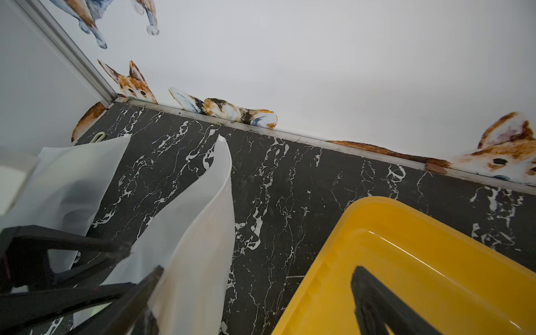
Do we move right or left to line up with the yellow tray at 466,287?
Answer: Right, I think.
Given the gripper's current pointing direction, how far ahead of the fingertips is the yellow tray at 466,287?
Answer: 8.5cm in the pointing direction.
